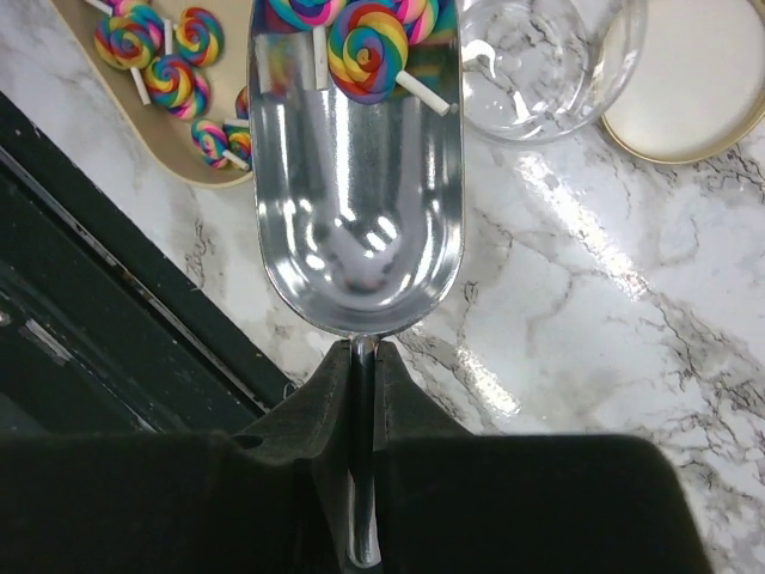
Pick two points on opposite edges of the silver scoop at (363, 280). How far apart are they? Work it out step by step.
Physical size ~ 4.9 cm
Edge pixels: (274, 286), (455, 275)
Size in the image = sqrt((455 - 274)**2 + (286 - 275)**2) = 181 px
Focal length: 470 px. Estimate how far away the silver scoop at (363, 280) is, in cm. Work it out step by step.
Distance = focal length * physical size / size in the image = 470 * 4.9 / 181 = 12.7 cm
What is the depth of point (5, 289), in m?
0.298
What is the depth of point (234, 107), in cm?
24.6
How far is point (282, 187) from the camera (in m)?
0.127
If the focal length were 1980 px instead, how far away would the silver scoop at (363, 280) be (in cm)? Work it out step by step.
Distance = focal length * physical size / size in the image = 1980 * 4.9 / 181 = 53.6 cm
